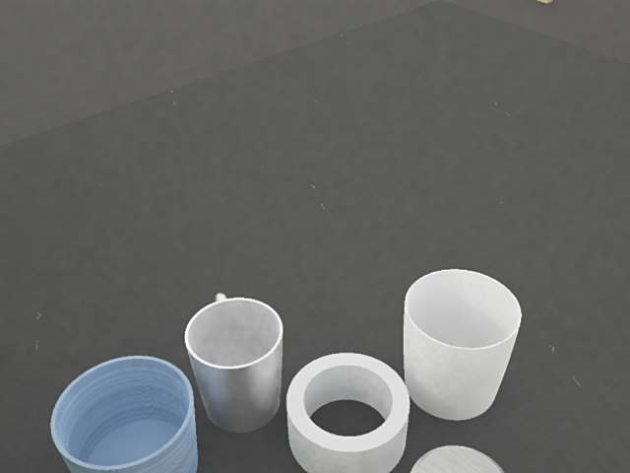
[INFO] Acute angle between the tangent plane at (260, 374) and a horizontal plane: 87 deg
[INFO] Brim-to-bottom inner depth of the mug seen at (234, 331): 9 cm
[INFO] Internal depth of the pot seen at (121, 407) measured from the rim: 8 cm
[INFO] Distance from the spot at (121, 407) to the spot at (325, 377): 18 cm
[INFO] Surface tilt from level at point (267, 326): 87 deg
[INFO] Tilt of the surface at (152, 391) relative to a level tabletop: 86 deg
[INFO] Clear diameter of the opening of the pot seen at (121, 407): 10 cm
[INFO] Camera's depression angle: 38 deg
